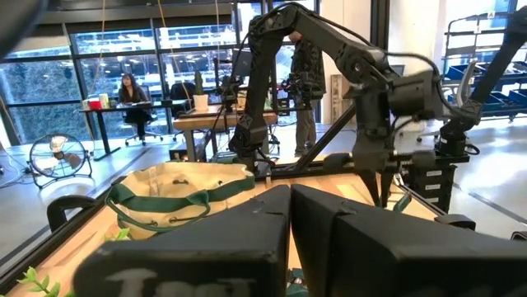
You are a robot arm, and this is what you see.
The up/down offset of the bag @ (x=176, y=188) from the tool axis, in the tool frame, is 154 millimeters down.
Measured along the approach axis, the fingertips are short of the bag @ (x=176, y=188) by 298 millimeters.
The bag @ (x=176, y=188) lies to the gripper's left.
